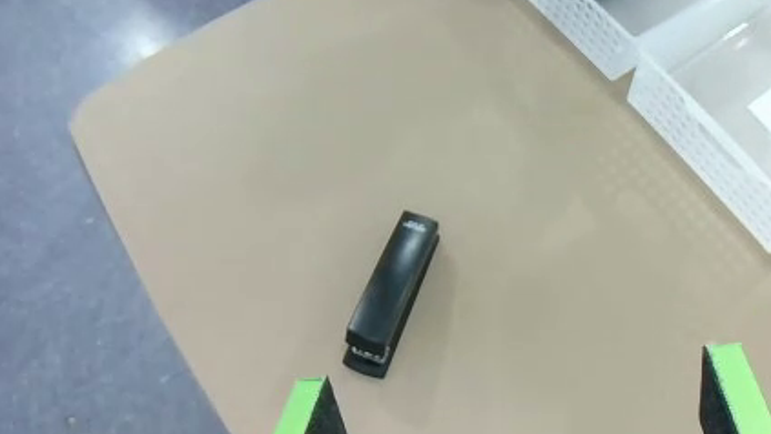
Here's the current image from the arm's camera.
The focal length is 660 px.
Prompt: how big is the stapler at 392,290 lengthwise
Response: 11.9 cm

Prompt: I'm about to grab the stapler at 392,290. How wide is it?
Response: 3.4 cm

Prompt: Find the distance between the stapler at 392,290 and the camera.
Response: 44.5 cm

